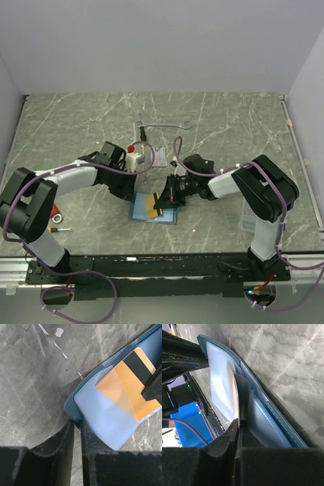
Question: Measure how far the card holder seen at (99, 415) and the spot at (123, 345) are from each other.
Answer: 75 millimeters.

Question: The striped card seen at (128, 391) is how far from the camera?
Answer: 157 millimeters.

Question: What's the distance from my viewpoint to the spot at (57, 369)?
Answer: 131 millimeters.

